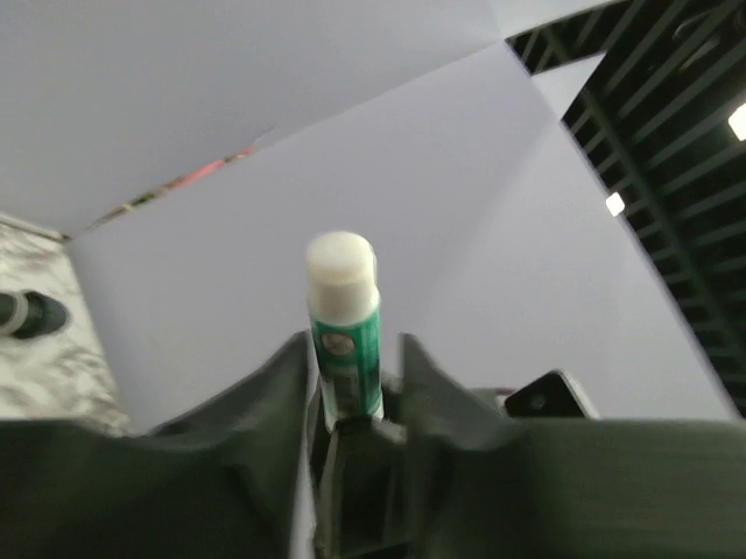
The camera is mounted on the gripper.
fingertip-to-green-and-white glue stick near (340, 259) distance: 5 centimeters.
